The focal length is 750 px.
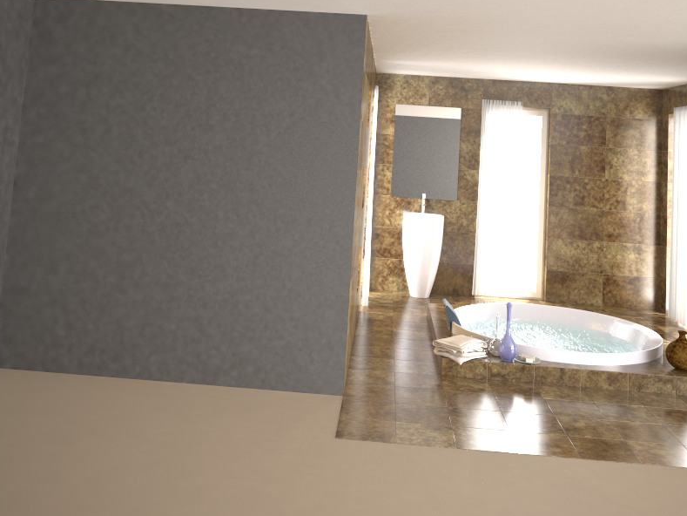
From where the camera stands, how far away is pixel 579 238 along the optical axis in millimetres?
8804

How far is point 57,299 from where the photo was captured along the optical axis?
5.29 metres

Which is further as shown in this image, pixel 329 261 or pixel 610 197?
pixel 610 197

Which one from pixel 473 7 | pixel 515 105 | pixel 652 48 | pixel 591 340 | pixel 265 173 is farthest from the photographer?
pixel 515 105

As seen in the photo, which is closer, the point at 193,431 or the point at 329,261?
the point at 193,431

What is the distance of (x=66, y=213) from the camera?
17.1ft

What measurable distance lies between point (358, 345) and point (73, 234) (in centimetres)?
248

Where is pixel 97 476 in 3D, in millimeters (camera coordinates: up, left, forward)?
(-975, 1144, 3900)

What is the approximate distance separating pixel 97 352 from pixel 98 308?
0.93ft

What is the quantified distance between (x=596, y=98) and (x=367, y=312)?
3.65m

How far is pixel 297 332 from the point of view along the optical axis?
5.22m

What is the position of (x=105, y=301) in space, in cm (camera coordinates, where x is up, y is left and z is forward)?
(-27, 158, 527)

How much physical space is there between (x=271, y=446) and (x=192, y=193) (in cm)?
171

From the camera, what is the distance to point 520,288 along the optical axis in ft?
32.3

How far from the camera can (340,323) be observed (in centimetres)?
519

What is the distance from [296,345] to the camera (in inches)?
206

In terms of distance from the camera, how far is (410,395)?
211 inches

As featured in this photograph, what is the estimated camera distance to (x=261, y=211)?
5126mm

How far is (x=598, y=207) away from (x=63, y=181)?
6.01 metres

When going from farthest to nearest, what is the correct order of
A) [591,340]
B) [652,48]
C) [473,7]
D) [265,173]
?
[591,340]
[652,48]
[265,173]
[473,7]

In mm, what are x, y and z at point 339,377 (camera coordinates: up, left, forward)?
(-743, 26, 5240)

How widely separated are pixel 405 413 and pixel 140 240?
2.03 meters

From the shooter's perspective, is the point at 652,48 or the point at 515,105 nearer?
the point at 652,48
